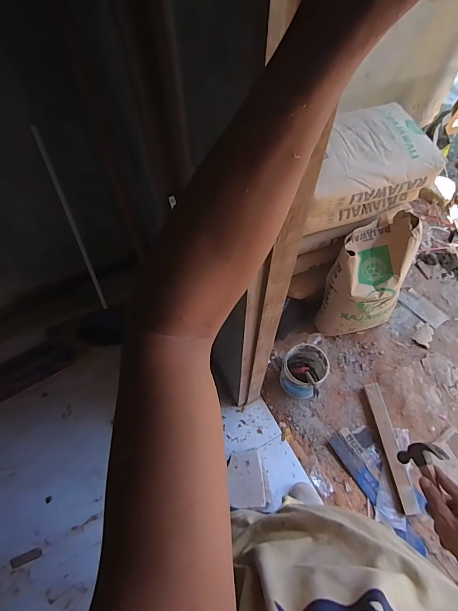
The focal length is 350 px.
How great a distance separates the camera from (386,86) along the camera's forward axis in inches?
64.94

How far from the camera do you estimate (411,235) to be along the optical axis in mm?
1337

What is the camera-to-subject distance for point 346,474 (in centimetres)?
138.1

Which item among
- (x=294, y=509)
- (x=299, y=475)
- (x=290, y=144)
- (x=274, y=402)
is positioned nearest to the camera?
(x=290, y=144)

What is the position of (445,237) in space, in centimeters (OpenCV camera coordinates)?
(124.9, -39.3, 200.5)

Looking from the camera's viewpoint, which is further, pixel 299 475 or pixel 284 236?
pixel 299 475

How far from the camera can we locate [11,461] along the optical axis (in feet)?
4.595

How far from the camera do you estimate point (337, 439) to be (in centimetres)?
144.2

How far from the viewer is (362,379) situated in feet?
5.130

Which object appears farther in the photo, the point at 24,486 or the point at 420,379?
the point at 420,379

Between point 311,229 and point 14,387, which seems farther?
point 14,387

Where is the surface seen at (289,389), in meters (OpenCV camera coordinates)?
(0.259, 0.361, 1.485)

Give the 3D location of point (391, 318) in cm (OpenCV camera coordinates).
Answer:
(80.5, 6.5, 171.9)

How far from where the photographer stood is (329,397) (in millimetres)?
1508

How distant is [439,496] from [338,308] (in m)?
1.014

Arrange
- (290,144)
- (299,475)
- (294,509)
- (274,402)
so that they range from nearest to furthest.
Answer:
(290,144)
(294,509)
(299,475)
(274,402)

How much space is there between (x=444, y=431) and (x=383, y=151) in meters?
1.128

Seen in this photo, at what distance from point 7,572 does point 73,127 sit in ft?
5.216

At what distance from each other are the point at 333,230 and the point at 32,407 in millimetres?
1456

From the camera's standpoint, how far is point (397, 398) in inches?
58.35

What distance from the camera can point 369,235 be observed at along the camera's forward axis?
141.5cm

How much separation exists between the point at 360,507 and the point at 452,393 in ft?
2.022

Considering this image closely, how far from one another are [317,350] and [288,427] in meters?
0.345
